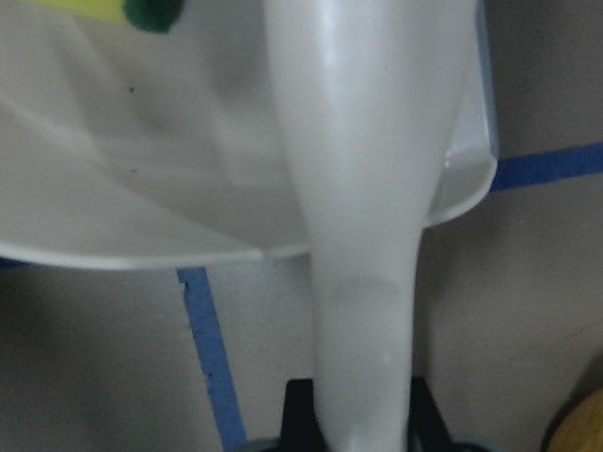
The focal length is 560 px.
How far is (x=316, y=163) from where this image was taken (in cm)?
10.8

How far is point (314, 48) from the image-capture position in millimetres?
99

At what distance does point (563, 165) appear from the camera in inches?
6.88

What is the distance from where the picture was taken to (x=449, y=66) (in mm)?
105

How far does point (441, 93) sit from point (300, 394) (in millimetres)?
85

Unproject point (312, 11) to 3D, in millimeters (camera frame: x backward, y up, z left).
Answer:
(-97, 38, -2)

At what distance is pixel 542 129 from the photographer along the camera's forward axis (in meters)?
0.171

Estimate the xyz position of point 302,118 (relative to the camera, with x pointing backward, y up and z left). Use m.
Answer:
(-0.106, 0.021, 0.000)

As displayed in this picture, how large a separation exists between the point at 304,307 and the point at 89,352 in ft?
0.254

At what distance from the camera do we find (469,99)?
0.550ft

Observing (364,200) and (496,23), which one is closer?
(364,200)

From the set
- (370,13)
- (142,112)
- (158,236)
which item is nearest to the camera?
(370,13)

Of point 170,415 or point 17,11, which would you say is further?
point 170,415

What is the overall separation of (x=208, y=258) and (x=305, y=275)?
0.055m

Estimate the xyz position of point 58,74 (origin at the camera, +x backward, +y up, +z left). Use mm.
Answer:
(-162, 44, 70)

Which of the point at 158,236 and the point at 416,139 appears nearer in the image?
the point at 416,139

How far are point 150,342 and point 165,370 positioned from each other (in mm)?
12

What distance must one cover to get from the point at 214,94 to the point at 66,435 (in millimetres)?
140

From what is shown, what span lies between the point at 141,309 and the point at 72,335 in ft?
0.088

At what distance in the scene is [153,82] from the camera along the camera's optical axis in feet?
0.536

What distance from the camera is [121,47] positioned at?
0.160m

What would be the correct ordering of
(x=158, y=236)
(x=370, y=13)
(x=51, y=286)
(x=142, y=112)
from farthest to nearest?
(x=51, y=286) → (x=142, y=112) → (x=158, y=236) → (x=370, y=13)

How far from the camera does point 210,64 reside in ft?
0.528
